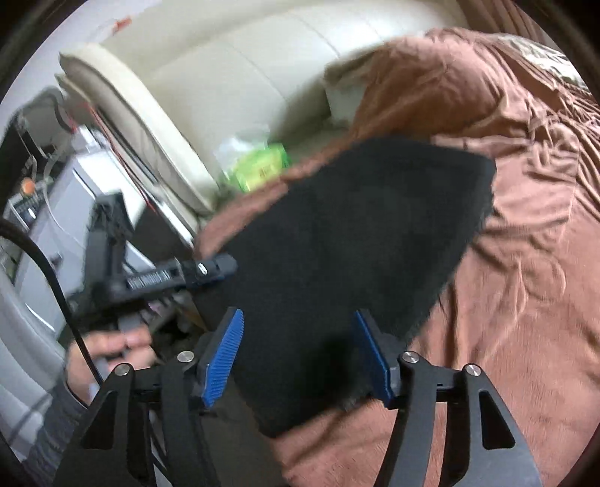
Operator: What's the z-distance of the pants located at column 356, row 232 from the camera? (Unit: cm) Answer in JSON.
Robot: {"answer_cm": 18.7}
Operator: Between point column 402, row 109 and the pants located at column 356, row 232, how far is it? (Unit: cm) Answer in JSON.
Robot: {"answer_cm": 20.6}
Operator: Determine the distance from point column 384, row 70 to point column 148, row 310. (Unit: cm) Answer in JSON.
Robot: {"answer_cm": 42.8}
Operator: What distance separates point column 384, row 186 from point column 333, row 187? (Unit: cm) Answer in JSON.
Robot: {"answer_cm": 5.8}
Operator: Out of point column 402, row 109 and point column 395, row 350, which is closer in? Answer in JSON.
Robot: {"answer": "point column 395, row 350"}
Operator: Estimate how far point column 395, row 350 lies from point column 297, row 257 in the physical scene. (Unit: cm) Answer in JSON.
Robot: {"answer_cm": 13.2}
